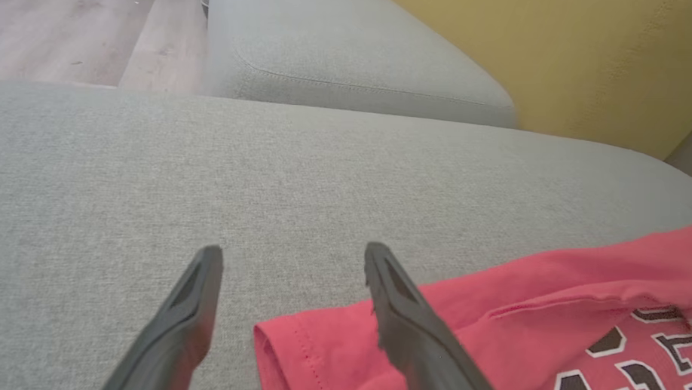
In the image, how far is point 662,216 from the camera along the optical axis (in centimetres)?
40.4

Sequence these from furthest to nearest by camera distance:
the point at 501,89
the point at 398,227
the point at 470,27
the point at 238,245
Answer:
the point at 470,27 > the point at 501,89 > the point at 398,227 > the point at 238,245

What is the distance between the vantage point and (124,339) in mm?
146

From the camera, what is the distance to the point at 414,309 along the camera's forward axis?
81 millimetres

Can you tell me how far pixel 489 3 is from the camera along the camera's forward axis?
3.033ft

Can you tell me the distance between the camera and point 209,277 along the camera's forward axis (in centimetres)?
8.6

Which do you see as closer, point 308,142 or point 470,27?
point 308,142

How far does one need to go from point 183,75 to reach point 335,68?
2.733ft

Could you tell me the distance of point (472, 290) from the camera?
21.9cm

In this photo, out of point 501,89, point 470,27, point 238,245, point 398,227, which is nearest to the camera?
point 238,245

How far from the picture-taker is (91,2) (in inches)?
61.51

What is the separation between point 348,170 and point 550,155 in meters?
0.279

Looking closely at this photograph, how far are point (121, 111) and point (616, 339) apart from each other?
39.0 centimetres

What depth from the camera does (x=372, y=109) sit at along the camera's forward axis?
2.089 ft

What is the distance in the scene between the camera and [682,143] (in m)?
0.827

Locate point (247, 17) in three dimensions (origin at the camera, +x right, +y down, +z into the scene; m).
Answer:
(-0.186, -0.335, 0.697)

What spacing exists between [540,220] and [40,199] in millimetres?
355

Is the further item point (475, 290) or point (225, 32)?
point (225, 32)

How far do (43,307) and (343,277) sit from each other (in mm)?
150

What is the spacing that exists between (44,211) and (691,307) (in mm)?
404

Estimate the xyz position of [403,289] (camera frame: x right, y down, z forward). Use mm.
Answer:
(13, 22, 88)

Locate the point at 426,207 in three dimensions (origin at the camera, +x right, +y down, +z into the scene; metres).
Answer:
(0.058, 0.010, 0.286)

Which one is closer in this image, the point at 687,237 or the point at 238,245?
the point at 238,245
